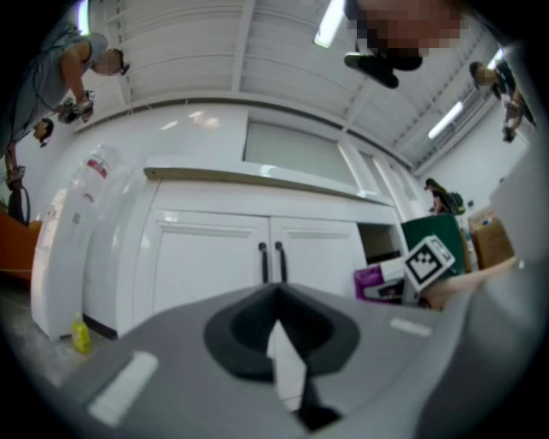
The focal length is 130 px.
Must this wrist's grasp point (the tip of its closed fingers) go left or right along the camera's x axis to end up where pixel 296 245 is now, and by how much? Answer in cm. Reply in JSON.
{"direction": "right", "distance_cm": 4.2}

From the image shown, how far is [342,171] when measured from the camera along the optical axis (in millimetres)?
1680

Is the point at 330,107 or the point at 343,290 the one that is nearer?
the point at 343,290

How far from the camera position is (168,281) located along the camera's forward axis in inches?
7.72

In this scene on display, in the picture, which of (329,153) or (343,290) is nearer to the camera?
(343,290)

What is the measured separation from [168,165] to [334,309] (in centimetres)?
39.6

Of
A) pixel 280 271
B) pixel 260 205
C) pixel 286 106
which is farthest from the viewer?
pixel 286 106

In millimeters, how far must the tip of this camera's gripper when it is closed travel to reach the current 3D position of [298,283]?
184

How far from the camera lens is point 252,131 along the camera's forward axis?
5.081ft

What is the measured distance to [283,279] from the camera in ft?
0.785

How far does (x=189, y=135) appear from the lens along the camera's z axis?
3.381ft

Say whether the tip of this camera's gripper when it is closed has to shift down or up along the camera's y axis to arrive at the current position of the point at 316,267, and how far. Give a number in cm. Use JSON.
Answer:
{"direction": "down", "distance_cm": 6.3}

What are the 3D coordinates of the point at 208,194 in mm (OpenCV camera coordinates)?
(-163, -64, 292)

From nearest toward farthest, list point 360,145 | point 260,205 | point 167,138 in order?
point 260,205, point 167,138, point 360,145

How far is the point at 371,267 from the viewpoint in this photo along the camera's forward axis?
0.836 feet

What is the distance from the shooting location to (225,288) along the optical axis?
0.736 ft

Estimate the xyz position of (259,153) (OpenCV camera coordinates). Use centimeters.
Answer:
(-18.4, -77.2, 137.6)

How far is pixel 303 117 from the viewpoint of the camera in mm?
1739

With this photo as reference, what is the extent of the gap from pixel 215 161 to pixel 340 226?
1.288 ft

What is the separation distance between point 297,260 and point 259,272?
0.091 m

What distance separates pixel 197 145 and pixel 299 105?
5.356 feet

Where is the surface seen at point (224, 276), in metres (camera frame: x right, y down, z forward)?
(-0.101, 0.112, 0.234)

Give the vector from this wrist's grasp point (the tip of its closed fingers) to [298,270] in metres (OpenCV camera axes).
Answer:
(0.043, 0.061, 0.169)

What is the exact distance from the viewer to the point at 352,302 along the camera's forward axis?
67 mm

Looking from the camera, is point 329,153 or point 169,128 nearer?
point 169,128

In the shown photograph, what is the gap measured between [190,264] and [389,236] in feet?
2.497

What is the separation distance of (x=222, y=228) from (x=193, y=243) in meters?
0.070
